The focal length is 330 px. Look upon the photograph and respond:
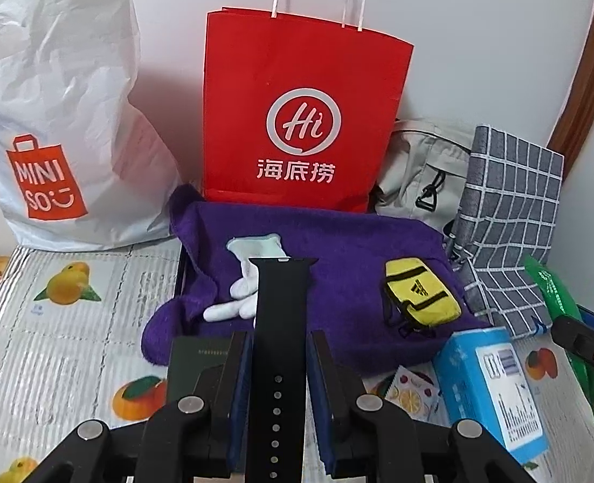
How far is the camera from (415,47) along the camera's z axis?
1.372ft

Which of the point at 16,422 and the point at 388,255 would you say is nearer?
the point at 16,422

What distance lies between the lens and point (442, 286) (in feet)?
1.251

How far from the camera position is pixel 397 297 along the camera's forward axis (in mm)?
375

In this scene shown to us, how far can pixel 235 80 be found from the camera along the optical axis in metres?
0.315

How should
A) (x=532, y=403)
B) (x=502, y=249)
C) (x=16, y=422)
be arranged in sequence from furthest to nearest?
1. (x=502, y=249)
2. (x=532, y=403)
3. (x=16, y=422)

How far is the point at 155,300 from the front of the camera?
33.6cm

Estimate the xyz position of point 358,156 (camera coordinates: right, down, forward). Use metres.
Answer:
(0.077, -0.106, 0.399)

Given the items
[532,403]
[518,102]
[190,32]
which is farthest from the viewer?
[518,102]

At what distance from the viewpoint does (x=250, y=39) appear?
287 mm

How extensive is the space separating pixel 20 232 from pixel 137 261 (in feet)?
0.585

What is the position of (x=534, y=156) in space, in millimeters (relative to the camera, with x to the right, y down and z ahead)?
(381, -140, 418)

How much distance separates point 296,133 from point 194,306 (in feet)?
0.723

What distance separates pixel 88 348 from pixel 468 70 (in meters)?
0.660

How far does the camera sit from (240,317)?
1.057 ft

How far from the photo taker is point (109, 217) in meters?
0.317

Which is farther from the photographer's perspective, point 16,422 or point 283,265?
point 16,422

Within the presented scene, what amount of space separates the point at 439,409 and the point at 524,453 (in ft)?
0.367

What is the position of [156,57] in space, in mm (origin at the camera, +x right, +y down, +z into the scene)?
(-185, -253, 370)

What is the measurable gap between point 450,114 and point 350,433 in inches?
22.45

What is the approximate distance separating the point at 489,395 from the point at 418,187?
30.6cm

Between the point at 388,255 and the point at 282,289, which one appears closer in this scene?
the point at 282,289

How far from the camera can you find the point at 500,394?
0.255 m
